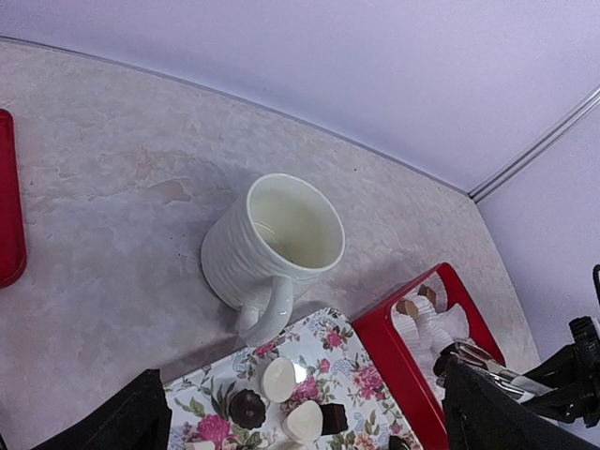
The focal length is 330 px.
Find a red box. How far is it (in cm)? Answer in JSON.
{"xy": [397, 366], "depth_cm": 28.4}
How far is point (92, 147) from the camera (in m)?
0.270
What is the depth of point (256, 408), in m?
0.211
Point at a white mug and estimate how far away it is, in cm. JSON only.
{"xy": [279, 236], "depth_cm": 30.7}
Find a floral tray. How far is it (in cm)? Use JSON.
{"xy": [336, 372], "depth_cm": 28.9}
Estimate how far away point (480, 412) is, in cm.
6.9
